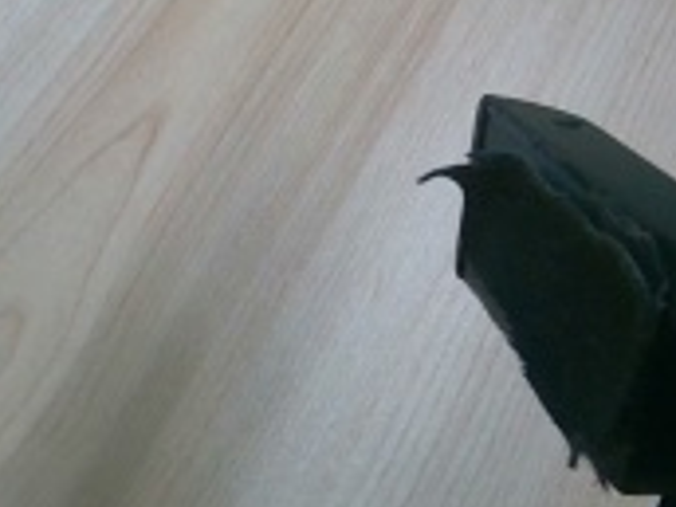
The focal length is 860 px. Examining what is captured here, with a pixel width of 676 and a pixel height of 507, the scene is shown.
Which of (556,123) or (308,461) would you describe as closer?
(556,123)

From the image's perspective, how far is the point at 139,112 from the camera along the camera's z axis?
0.171 metres

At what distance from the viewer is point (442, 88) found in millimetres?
193

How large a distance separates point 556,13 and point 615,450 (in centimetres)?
14.0

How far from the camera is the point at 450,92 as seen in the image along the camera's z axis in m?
0.193

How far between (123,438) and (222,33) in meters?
0.086

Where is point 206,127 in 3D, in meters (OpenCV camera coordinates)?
(-0.027, -0.026, 0.175)

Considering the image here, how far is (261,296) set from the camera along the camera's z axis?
0.564 feet

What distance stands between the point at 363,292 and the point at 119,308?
49 millimetres

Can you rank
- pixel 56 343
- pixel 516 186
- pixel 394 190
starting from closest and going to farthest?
1. pixel 516 186
2. pixel 56 343
3. pixel 394 190

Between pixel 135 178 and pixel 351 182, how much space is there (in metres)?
0.045

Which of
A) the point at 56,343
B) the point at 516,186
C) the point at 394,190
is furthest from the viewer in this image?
the point at 394,190

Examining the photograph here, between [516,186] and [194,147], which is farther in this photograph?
[194,147]

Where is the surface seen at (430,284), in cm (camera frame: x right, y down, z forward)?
(1.8, 0.6, 18.3)

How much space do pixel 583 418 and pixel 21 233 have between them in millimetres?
110

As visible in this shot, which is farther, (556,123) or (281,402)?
(281,402)

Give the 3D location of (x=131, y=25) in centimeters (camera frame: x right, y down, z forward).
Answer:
(-4.3, -4.8, 17.4)

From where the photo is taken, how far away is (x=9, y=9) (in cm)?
16.7

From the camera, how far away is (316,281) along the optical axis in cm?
17.6

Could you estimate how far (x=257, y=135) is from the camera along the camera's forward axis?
17.8 cm

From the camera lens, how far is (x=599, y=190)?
0.292 ft

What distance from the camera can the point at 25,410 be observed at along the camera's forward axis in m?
0.154

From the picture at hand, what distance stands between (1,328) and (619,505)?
0.125 m
